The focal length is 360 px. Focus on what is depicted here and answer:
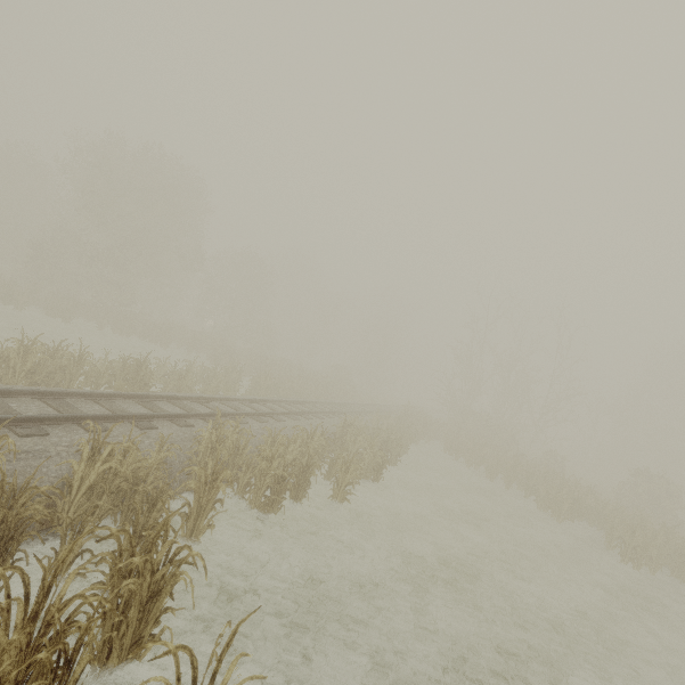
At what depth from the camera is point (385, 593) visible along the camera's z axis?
7.58 meters

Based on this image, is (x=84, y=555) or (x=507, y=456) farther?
(x=507, y=456)

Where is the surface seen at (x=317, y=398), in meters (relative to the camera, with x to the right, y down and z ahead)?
(-1.77, 4.06, 26.44)

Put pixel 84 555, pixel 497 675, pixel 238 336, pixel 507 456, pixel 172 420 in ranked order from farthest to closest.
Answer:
pixel 238 336, pixel 507 456, pixel 172 420, pixel 497 675, pixel 84 555

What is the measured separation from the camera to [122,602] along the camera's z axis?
12.8 ft

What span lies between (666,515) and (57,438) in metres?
32.7

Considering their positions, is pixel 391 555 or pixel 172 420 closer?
pixel 391 555

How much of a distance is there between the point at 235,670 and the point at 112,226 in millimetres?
31043

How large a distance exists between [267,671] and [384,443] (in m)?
11.9

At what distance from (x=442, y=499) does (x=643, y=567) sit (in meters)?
8.55

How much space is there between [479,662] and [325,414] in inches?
523

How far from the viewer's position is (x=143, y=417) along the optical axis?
9.37 m

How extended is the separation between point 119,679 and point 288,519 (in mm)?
5422

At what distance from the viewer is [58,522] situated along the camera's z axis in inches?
229

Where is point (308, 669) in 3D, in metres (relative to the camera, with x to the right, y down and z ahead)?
(-0.47, 4.63, 5.18)

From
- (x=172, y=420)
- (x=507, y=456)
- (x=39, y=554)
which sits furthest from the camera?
(x=507, y=456)

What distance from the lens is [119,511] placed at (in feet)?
21.5

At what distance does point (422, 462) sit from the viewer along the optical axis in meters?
20.6

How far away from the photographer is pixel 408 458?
20.4m

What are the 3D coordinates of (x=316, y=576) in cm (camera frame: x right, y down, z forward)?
(-52, 472, 738)

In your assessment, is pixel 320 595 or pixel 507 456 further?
pixel 507 456
